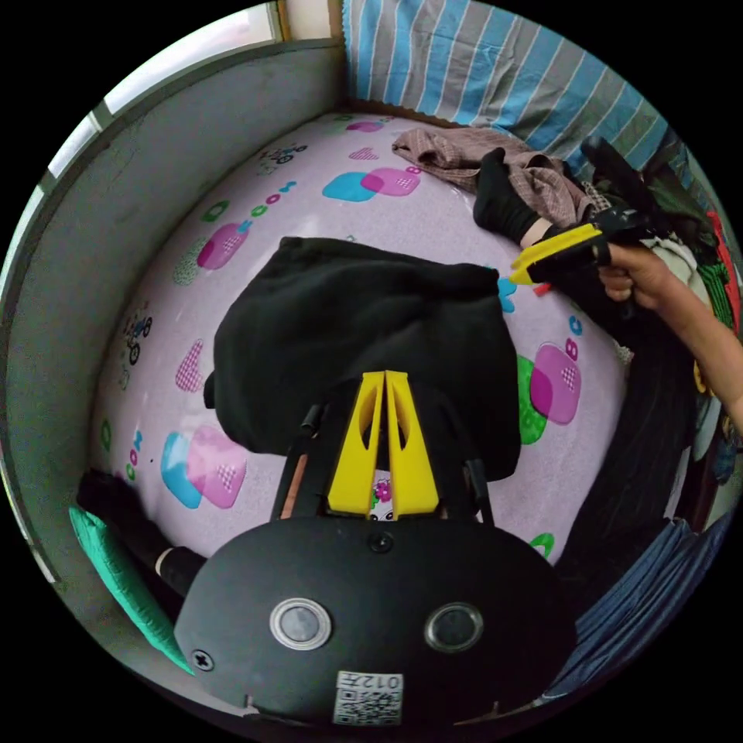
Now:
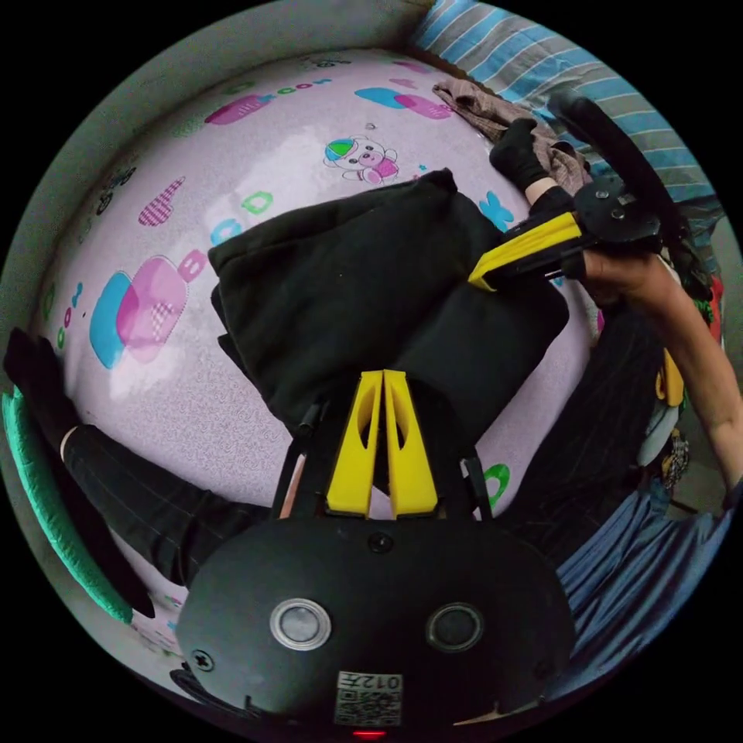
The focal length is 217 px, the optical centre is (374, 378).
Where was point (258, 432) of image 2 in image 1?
hidden
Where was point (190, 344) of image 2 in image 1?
[258, 496]
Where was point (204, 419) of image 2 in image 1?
hidden
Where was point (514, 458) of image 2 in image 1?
[555, 524]
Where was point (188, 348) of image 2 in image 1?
[258, 499]
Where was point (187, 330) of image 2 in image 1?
[254, 486]
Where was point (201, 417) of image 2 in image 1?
hidden
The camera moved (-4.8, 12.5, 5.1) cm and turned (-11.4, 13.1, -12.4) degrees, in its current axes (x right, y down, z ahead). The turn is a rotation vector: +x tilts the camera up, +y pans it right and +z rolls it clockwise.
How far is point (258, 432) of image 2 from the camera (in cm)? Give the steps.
Same point in image 1: hidden, so can't triangulate
Depth by eye ≈ 24.0 cm
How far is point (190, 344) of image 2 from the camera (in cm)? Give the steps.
Same point in image 1: (258, 496)
Lens distortion: too large to triangulate
Depth by eye ≈ 21.1 cm
